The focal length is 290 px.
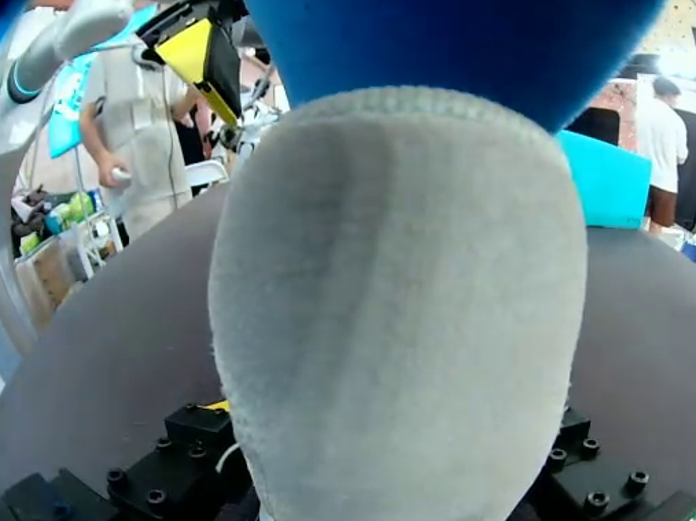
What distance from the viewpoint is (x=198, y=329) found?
190 mm

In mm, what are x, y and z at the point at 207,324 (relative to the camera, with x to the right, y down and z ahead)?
(-107, 45, 196)

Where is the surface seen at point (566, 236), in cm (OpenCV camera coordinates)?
(3.5, -0.5, 3.7)

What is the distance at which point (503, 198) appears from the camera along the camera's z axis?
0.036 metres

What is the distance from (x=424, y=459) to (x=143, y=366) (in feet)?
0.656

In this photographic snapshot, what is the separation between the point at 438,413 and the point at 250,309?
0.034 metres

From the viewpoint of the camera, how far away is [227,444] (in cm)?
6.2

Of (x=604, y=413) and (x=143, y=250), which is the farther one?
(x=143, y=250)

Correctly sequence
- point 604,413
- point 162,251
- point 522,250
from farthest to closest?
point 162,251 > point 604,413 > point 522,250

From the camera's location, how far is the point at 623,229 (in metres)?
0.326

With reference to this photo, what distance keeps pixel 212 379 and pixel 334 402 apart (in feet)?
0.462

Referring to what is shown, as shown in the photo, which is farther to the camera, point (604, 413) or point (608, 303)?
point (608, 303)

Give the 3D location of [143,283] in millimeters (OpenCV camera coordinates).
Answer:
(-236, 19, 270)

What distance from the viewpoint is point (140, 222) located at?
0.786 m

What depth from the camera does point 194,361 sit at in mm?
161

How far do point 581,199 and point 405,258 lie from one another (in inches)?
17.16

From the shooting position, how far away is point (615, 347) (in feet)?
0.416

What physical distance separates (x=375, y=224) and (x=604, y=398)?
0.167 m

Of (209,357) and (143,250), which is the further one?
(143,250)

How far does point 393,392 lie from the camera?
3.8 cm

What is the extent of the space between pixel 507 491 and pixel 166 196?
1.075m

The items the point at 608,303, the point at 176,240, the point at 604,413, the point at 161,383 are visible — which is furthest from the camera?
the point at 176,240

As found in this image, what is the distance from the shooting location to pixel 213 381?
14.5 centimetres
